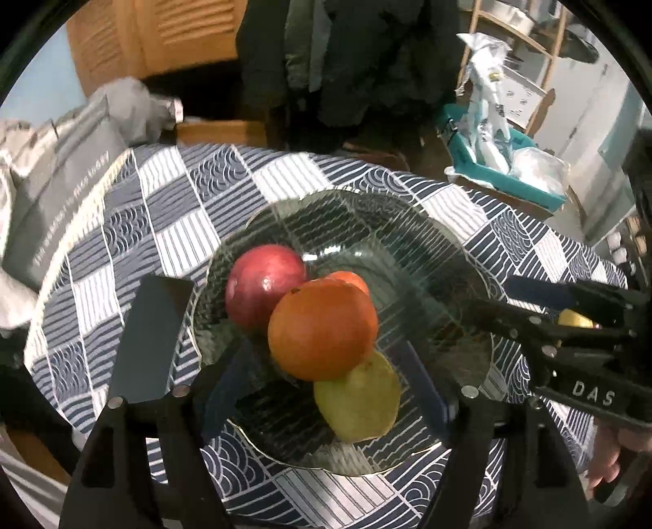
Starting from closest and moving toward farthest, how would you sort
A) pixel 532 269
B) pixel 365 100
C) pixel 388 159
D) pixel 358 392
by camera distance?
pixel 358 392
pixel 532 269
pixel 365 100
pixel 388 159

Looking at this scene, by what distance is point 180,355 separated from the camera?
19.9 cm

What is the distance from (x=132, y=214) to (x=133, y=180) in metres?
0.071

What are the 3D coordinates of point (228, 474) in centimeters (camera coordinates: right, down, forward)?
(-7.7, 16.1, 14.2)

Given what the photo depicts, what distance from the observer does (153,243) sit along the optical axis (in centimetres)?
25.2

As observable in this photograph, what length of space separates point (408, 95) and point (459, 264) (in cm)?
46.0

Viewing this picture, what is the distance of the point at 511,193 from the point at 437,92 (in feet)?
0.906

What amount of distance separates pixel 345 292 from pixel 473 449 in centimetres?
9.9

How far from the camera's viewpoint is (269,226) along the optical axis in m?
0.266

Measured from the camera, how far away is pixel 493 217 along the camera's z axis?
280mm

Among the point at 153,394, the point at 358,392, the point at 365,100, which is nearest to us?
the point at 358,392

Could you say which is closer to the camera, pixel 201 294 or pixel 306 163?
pixel 201 294

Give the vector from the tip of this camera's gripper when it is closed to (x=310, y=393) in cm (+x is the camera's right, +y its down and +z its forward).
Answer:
(-1.1, 6.4, 6.1)

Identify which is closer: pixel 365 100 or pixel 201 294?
pixel 201 294

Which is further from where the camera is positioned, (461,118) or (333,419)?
(461,118)

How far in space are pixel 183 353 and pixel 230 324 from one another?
2.21 inches

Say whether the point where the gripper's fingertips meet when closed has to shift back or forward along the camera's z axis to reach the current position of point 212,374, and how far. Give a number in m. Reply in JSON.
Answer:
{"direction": "back", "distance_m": 0.051}

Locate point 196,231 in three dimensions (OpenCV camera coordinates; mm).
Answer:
(-151, -51, 265)

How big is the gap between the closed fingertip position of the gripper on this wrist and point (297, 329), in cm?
1.6

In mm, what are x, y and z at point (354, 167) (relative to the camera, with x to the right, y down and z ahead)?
(38, -137, 298)

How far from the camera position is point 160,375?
17.9cm

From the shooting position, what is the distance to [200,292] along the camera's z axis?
18.9cm

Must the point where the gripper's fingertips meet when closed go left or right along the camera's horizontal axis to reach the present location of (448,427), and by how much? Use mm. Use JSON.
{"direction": "right", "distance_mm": 40}

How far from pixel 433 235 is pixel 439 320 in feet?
0.271

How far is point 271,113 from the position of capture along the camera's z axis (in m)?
0.585

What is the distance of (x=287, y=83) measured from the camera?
16.18 inches

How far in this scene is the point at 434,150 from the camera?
50.5 cm
